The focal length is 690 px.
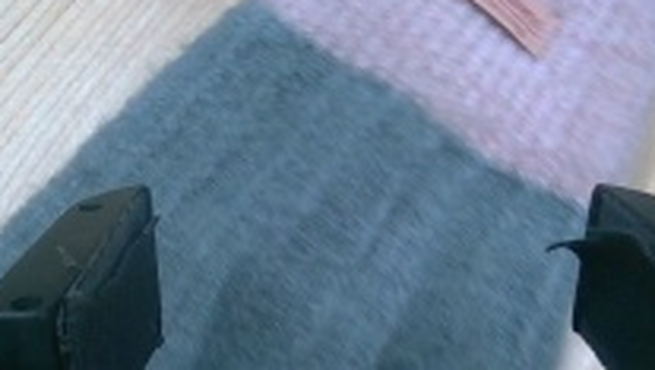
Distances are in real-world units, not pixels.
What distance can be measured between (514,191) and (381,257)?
2.9 centimetres

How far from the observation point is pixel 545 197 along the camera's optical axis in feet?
0.447

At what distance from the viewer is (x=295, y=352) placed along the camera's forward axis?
127 millimetres

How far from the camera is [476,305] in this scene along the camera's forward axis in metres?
0.133

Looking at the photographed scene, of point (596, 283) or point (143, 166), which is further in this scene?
point (143, 166)

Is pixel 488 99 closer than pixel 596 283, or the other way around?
pixel 596 283

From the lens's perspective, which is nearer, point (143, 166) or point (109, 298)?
point (109, 298)

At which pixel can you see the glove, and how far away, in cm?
(365,232), 13.5 cm

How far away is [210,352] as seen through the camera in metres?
0.126

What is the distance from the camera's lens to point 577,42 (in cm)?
14.2

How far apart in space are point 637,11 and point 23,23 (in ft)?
0.467

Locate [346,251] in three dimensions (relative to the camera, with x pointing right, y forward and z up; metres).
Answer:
(0.004, 0.134, -0.013)

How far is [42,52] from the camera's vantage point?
170 mm

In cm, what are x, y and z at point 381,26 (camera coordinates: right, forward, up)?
(1.1, 13.9, 3.1)

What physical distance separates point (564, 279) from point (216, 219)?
2.76 inches

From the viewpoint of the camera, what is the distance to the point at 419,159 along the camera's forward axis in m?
0.137

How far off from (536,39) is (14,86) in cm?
11.8

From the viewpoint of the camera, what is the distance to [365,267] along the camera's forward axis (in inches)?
5.25
